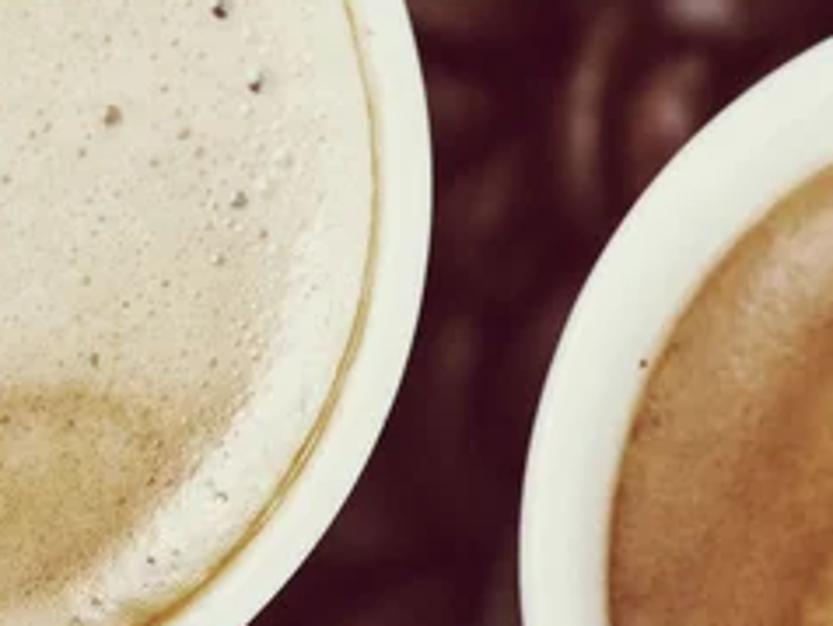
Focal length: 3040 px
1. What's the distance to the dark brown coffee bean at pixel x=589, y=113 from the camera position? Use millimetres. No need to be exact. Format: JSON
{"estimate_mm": 165}
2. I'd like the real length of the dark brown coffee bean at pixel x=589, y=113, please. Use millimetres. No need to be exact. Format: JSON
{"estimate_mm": 12}
